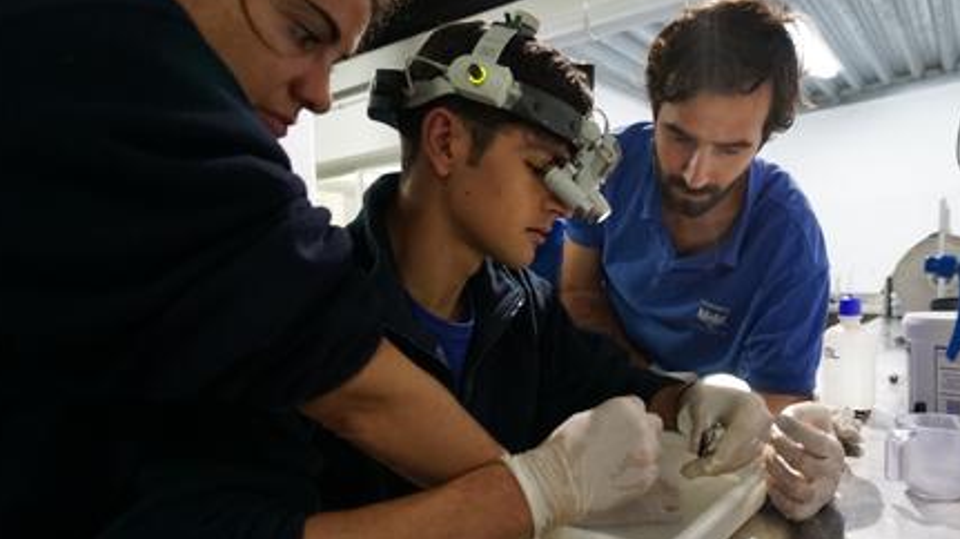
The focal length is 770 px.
The segment joining the white latex glove @ 589,464 and the white cup @ 934,455 has a length of 47.7 cm.
In camera coordinates, the white latex glove @ 589,464 has a depth of 73.2 cm.
Side to side, the width of the white latex glove @ 589,464 is about 9.4 cm.
The range from the camera to the white cup is 93.6 cm.
